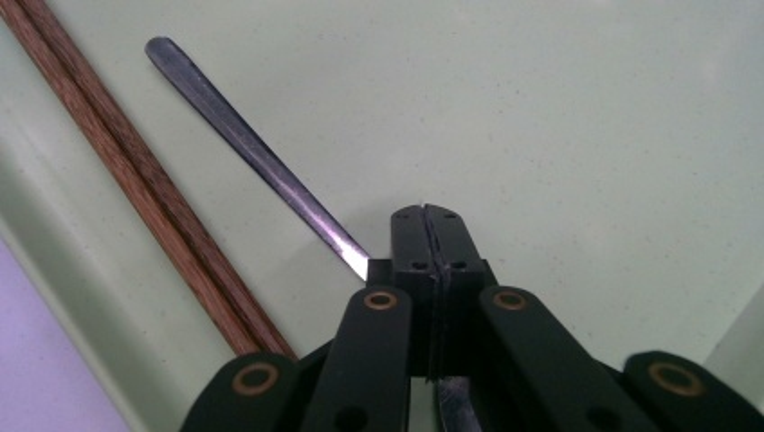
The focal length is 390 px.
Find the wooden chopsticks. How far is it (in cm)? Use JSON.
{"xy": [136, 171], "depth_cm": 11.8}
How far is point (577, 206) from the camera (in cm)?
12.4
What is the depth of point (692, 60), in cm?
14.6
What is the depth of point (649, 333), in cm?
11.3
